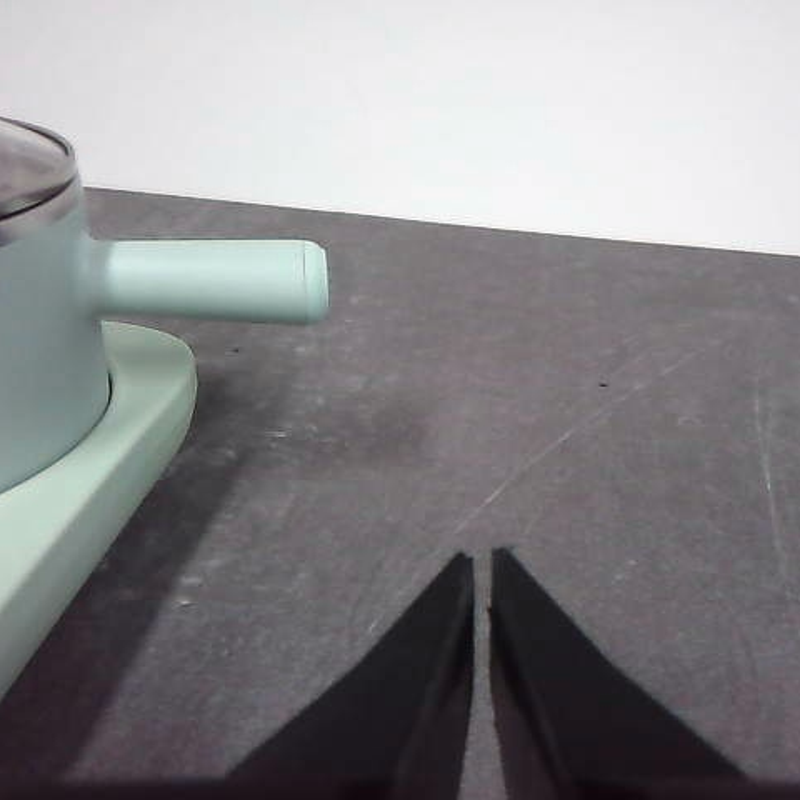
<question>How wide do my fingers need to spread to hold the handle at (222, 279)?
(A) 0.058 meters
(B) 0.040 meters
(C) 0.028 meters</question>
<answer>C</answer>
